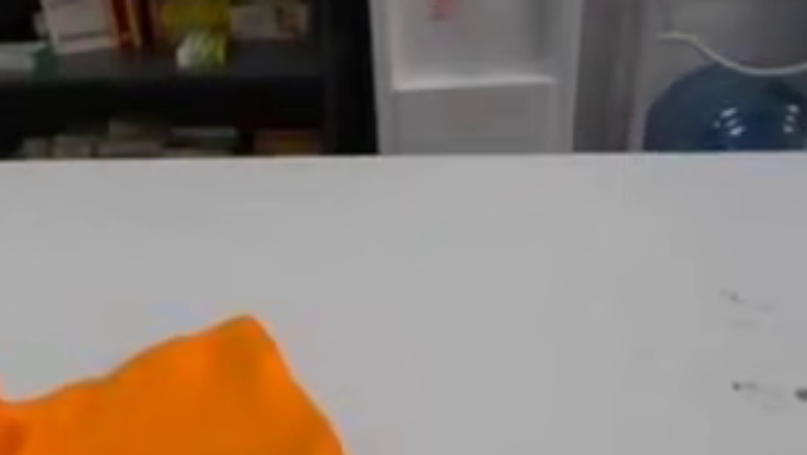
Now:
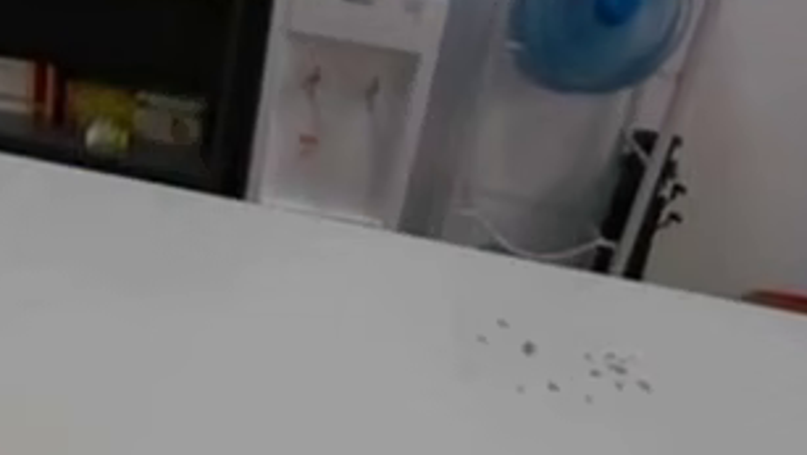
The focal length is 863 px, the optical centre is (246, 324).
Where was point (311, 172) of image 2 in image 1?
[451, 37]
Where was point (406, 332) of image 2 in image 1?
[624, 423]
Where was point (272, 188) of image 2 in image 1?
[404, 71]
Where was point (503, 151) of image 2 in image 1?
out of view
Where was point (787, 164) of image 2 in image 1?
out of view
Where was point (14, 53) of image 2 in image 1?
out of view
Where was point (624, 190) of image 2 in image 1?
out of view
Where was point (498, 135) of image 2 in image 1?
out of view
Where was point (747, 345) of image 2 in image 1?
out of view
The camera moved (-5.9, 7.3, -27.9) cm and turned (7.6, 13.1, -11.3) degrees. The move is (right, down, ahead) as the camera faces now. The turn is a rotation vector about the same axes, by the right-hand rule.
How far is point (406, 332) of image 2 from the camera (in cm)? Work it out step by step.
Same point in image 1: (624, 423)
Lens distortion: small
With the camera's turn undone = (624, 423) rotated by (-7.6, -13.1, 11.3) degrees = (379, 582)
Parallax in y = 582 − 332 = 250 px
Pixels from centre = 582 − 324 = 258 px
Depth = (focal length × move down − pixels from centre × move ahead) / parallax = (863 × 7.3 − 258 × (-27.9)) / 250 = (6299.9 − (-7198.2)) / 250 = 13498.1 / 250 = 54.0 cm
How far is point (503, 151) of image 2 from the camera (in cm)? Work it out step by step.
Same point in image 1: out of view, so can't triangulate
Depth by eye ≈ 194.8 cm
